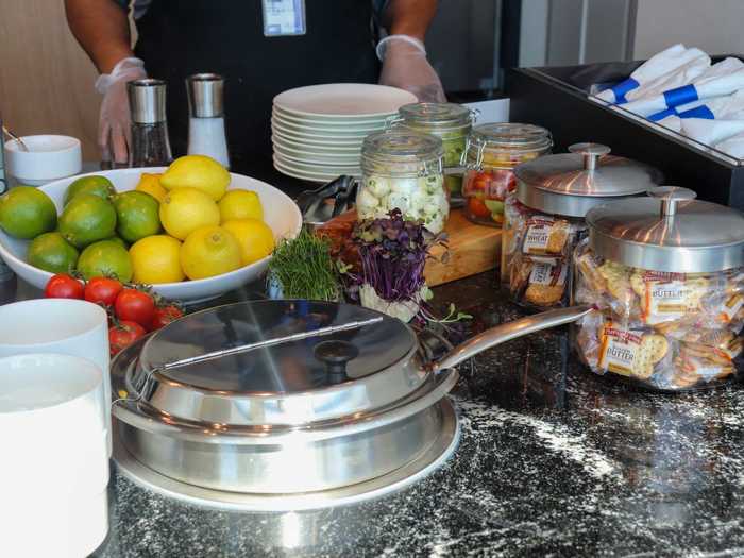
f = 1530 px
Which is bigger, really: the metal serving dish or the round metal tray seen at (307,497)? Use a full sentence.
Answer:
Setting the metal serving dish against the round metal tray seen at (307,497), the bigger one is the metal serving dish.
please estimate depth for the plastic container of crackers seen at (560,218)
Use a full sentence.
Answer:
From the viewpoint of this photo, the plastic container of crackers seen at (560,218) is 1.72m away.
Estimate the actual length of the white plate seen at (343,100). Use a full sentence.
Answer:
The maximum extent of the white plate seen at (343,100) is roughly 0.23m.
From the camera, how far is the metal serving dish? Use a full sentence.
Answer:
Measured from the camera, the metal serving dish is 1.36m away.
Looking at this photo, is the round metal tray seen at (307,497) or the white plate seen at (343,100) farther from where the picture was taken? Use a full sentence.
Answer:
Between the round metal tray seen at (307,497) and the white plate seen at (343,100), the greater distance from the camera belongs to the white plate.
